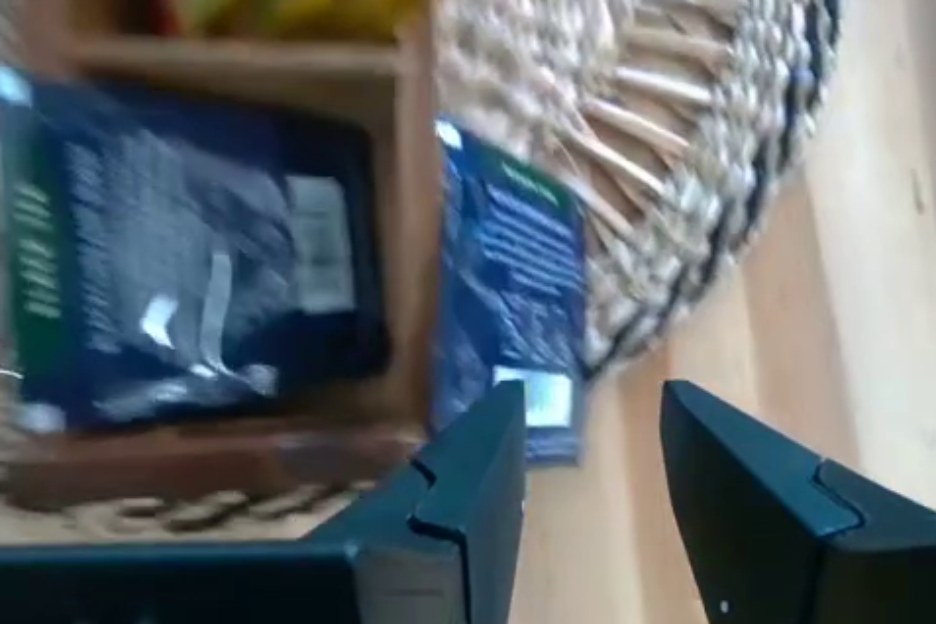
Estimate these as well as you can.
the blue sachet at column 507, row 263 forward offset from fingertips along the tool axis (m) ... 0.049
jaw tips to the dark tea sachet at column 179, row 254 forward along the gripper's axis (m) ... 0.025
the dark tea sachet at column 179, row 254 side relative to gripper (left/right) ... left
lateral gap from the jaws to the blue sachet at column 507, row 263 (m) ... left 0.019
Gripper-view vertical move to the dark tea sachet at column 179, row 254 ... up
